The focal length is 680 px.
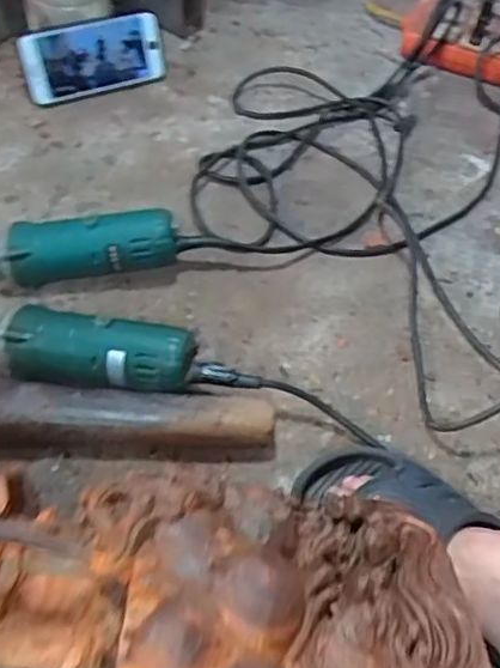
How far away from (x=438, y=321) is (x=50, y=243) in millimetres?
354

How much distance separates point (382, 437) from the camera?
557 millimetres

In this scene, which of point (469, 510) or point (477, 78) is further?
point (477, 78)

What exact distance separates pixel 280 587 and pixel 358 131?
0.622 m

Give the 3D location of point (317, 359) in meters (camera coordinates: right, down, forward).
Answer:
(0.059, 0.022, 0.598)

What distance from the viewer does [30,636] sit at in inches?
12.41

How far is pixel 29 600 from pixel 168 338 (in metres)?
0.237

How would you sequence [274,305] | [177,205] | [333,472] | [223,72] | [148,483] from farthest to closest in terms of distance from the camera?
[223,72], [177,205], [274,305], [333,472], [148,483]

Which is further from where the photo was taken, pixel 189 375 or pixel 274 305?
pixel 274 305

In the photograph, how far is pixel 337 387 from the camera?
58.3 centimetres

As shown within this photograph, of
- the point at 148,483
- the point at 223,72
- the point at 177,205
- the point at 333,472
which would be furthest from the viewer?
the point at 223,72

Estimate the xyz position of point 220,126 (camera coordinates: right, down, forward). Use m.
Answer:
(-0.034, -0.244, 0.785)

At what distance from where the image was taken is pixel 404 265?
0.663 meters

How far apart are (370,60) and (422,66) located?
0.070m

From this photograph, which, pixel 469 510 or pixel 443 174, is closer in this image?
pixel 469 510

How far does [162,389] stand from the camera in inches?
20.80

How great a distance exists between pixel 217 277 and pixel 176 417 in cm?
17.4

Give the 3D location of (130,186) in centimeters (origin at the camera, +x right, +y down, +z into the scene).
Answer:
(-12.5, -15.5, 70.8)

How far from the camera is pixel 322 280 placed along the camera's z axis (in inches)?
25.68

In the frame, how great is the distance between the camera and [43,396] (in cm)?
51.5

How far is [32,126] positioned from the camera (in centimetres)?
75.8

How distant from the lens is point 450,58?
0.846 m

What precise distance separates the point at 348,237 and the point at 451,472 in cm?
25.8
